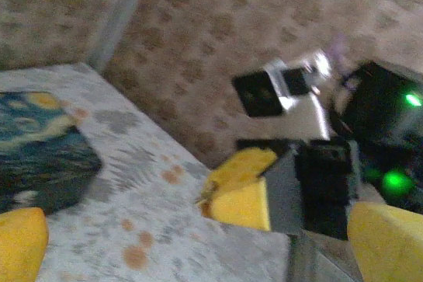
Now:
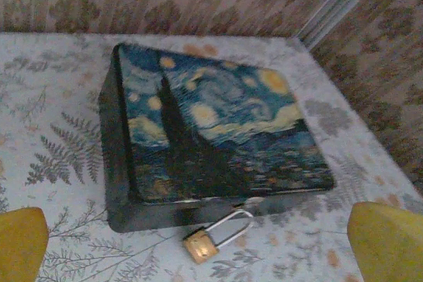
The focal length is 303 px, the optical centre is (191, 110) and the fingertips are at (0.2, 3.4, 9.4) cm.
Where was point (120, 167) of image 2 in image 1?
out of view
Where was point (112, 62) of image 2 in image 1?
out of view
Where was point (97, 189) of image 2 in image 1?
out of view
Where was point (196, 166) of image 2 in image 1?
out of view
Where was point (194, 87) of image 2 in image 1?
out of view
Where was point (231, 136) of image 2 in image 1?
out of view
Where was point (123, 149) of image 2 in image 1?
out of view
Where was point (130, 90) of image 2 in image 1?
out of view
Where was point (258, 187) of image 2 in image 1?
[28, 184]
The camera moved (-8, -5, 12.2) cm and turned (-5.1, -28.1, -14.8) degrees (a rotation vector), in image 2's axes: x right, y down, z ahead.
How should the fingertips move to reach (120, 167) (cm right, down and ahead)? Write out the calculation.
In image 1: out of view, so can't triangulate
Estimated depth ≈ 26.4 cm
Right of the camera = (x - centre x) · depth / focal length = (120 - 191) · 26.4 / 303 = -6.2 cm
Down from the camera = (y - centre y) · depth / focal length = (167 - 110) · 26.4 / 303 = 5.0 cm
From the fingertips = (right, down, depth) - fingertips = (-6.2, 5.0, 26.4) - (0.2, 3.4, 9.4) = (-6.4, 1.6, 17.0) cm
Is that point where the fingertips would close? no
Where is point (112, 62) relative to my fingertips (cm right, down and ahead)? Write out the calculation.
In image 1: out of view, so can't triangulate
Estimated depth ≈ 31.9 cm
Right of the camera = (x - centre x) · depth / focal length = (112 - 191) · 31.9 / 303 = -8.3 cm
Down from the camera = (y - centre y) · depth / focal length = (62 - 110) · 31.9 / 303 = -5.1 cm
From the fingertips = (right, down, depth) - fingertips = (-8.3, -5.1, 31.9) - (0.2, 3.4, 9.4) = (-8.5, -8.5, 22.5) cm
Is that point where the fingertips would close? no
